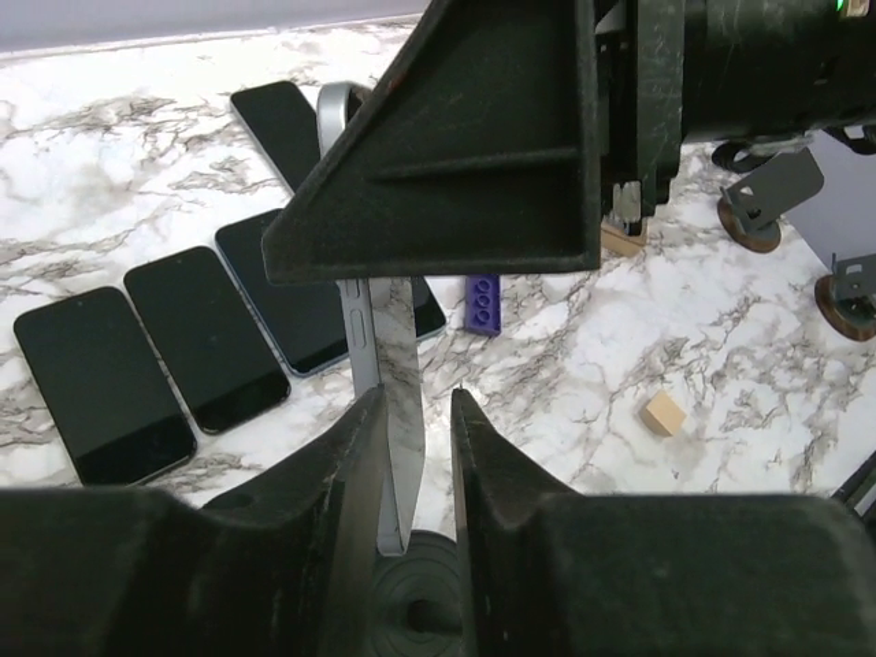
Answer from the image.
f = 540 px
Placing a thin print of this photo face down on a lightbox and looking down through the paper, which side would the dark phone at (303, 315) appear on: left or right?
Right

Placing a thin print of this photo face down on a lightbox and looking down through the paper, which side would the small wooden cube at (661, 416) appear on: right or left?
Left

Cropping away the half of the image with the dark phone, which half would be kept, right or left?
Right

